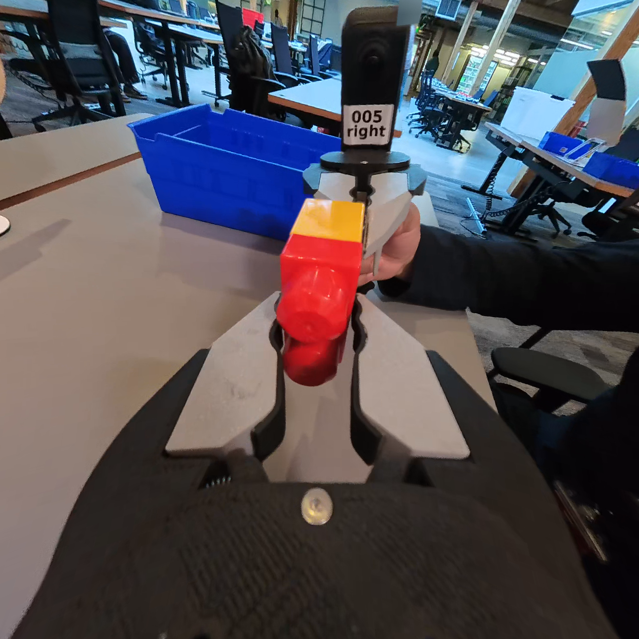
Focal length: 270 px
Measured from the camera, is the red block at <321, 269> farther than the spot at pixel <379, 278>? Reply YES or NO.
NO
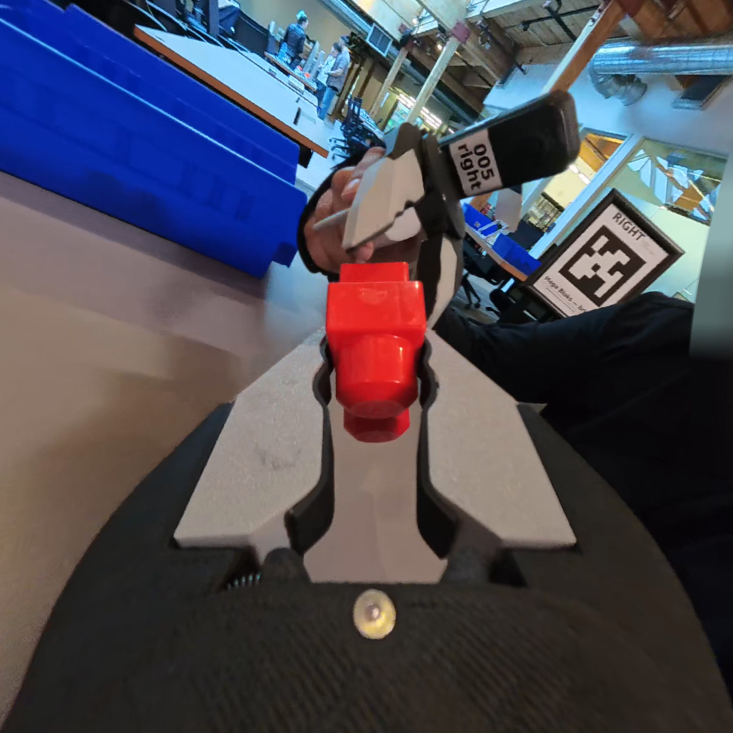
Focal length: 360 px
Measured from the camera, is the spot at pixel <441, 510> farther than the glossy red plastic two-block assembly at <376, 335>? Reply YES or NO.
NO
